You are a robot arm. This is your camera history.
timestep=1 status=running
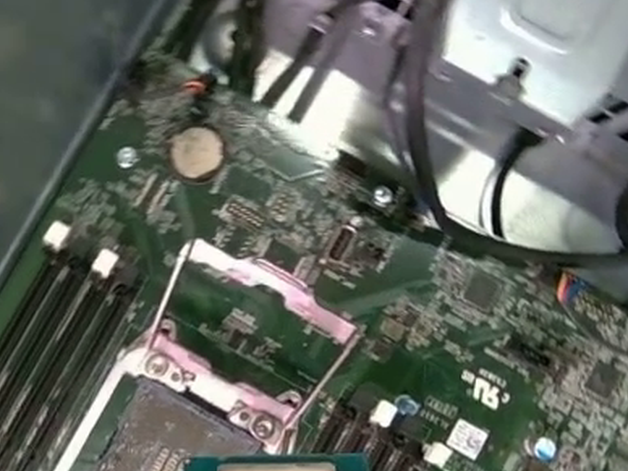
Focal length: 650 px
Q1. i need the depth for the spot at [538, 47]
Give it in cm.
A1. 18.4

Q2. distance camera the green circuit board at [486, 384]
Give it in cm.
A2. 25.2

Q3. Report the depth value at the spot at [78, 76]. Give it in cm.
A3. 21.9

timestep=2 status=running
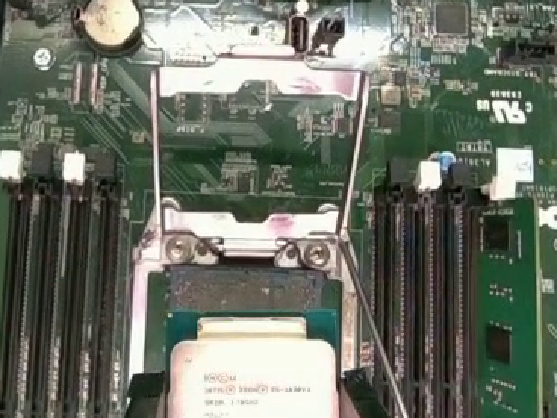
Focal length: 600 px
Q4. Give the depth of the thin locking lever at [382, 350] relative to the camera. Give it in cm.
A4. 20.7

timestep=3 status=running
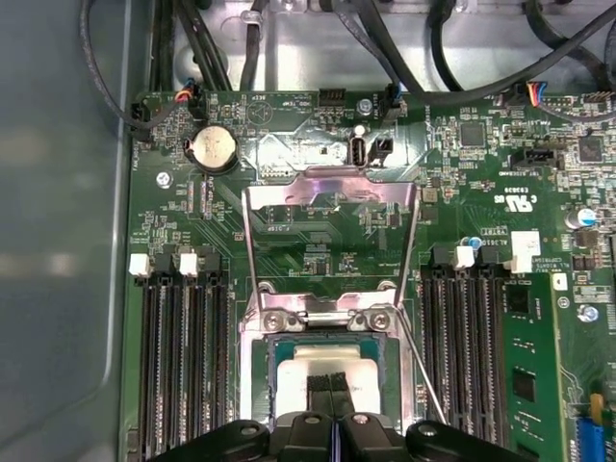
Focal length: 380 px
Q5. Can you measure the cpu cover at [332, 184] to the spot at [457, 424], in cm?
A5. 11.9

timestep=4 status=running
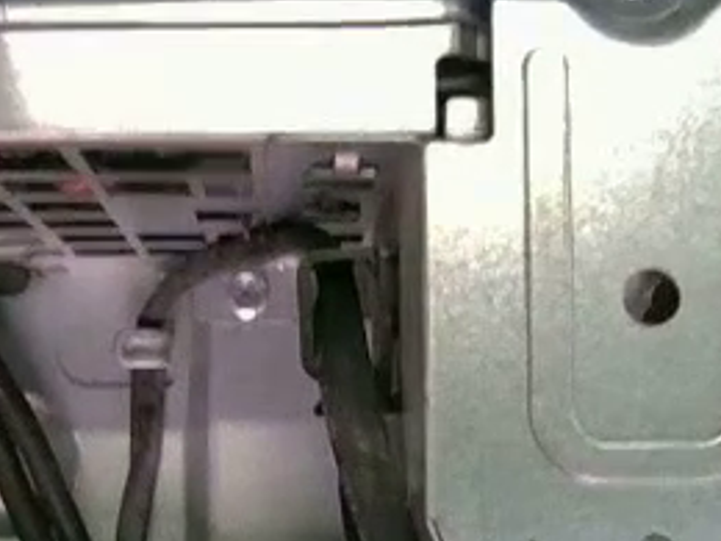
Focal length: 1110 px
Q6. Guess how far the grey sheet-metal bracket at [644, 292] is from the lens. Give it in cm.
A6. 12.0

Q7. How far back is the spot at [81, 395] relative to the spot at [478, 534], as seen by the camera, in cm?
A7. 9.5

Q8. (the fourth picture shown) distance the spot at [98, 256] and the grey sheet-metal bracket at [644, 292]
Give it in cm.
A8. 11.4

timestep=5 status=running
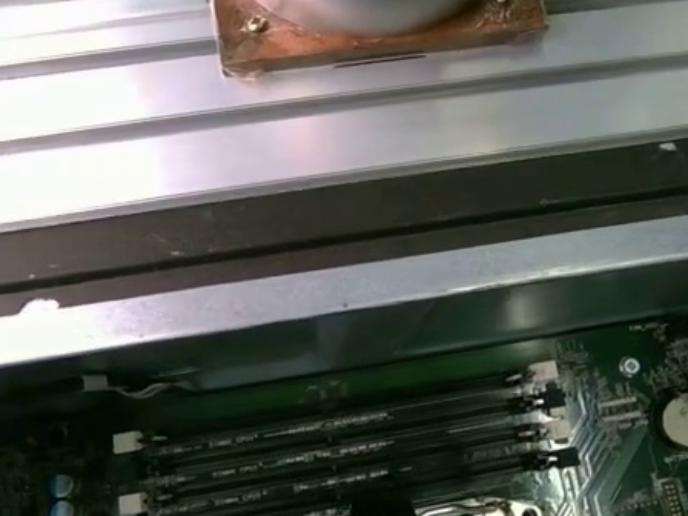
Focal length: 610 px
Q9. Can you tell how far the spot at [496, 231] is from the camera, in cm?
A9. 8.8

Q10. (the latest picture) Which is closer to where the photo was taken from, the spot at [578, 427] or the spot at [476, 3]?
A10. spot at [578, 427]

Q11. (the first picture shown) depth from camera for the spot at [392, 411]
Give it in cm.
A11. 22.9

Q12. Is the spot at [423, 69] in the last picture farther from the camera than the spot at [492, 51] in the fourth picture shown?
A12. yes

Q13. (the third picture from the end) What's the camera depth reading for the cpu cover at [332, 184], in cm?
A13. 13.2

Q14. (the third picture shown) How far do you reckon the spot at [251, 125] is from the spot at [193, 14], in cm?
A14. 6.9

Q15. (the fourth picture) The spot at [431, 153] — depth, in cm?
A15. 12.0

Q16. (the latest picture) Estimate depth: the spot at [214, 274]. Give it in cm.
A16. 8.5

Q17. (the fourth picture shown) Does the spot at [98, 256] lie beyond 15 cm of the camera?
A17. yes

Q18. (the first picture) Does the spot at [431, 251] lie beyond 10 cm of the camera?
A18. yes

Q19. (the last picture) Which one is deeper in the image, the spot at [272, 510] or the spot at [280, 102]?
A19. spot at [280, 102]

